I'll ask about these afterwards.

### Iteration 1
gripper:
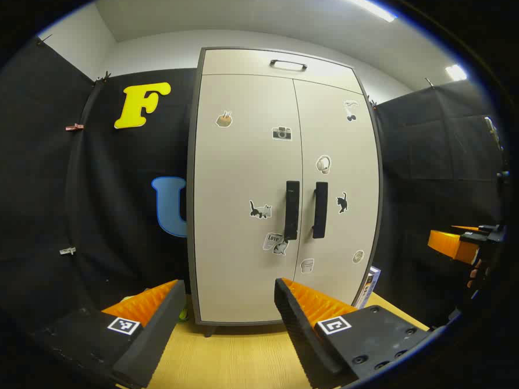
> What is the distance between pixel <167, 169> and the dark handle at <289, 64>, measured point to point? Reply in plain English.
As the crow flies, pixel <167, 169> to the dark handle at <289, 64> is 71.0 cm.

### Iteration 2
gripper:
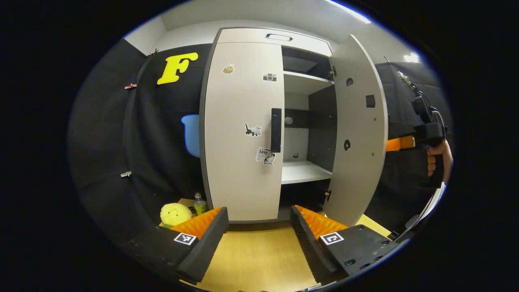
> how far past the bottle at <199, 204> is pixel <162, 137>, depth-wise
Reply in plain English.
Taking the bottle at <199, 204> as the reference, pixel <162, 137> is farther away by 15.9 cm.

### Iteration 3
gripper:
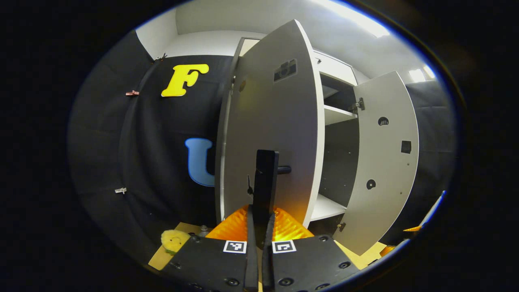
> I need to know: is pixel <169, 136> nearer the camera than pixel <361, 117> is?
no
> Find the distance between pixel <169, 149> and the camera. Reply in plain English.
Measured from the camera, pixel <169, 149> is 64.6 cm away.
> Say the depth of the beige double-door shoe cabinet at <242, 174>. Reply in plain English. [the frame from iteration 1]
The depth of the beige double-door shoe cabinet at <242, 174> is 42.2 cm.
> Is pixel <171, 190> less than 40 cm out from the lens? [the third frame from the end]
no
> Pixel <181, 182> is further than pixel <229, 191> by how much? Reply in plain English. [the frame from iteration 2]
Relative to the camera, pixel <181, 182> is deeper than pixel <229, 191> by 35.3 cm.
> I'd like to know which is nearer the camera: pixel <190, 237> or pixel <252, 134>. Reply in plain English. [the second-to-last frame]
For pixel <190, 237> versus pixel <252, 134>, closer to the camera is pixel <190, 237>.
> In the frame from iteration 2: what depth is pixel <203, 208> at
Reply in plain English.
Measured from the camera, pixel <203, 208> is 55.4 cm away.
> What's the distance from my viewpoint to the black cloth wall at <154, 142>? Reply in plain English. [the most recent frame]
The distance between the lens and the black cloth wall at <154, 142> is 60.7 cm.
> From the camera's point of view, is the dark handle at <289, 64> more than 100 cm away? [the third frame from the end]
no
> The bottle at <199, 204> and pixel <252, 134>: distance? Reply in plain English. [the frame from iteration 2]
The segment joining the bottle at <199, 204> and pixel <252, 134> has a length of 48.0 cm.
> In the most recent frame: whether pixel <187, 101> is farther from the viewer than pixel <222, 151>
yes
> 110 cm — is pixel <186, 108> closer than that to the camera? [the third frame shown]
yes
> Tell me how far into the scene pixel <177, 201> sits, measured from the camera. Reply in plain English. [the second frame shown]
From the lens, pixel <177, 201> is about 79.7 cm away.
